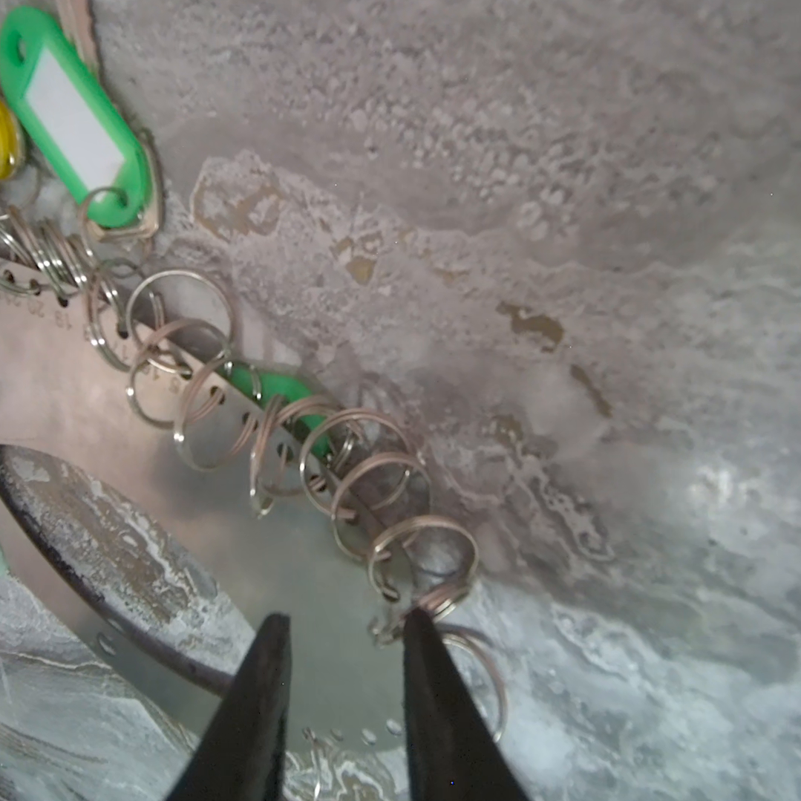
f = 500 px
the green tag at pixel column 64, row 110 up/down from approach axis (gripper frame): Up 8.3 cm.
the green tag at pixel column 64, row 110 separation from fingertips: 11.8 cm.
